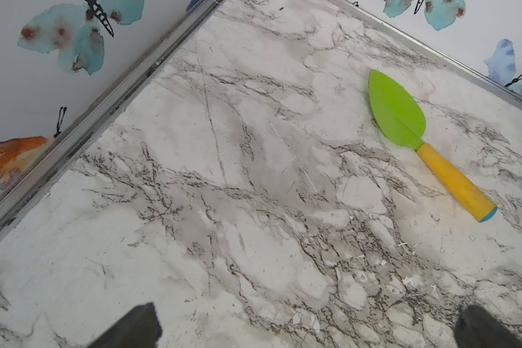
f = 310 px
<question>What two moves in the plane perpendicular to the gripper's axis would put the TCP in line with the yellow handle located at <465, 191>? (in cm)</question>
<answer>right 18.4 cm and down 11.1 cm</answer>
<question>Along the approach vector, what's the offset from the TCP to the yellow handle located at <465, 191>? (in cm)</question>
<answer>22.1 cm</answer>
